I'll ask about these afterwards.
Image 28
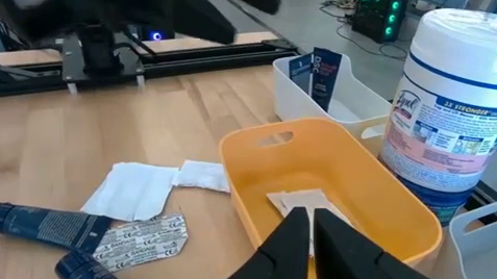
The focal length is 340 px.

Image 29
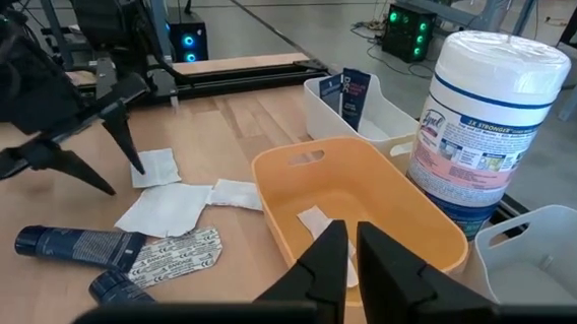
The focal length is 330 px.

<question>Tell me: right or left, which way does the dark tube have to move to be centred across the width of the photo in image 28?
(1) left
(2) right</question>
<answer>(1)</answer>
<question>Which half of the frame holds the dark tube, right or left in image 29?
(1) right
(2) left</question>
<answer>(2)</answer>
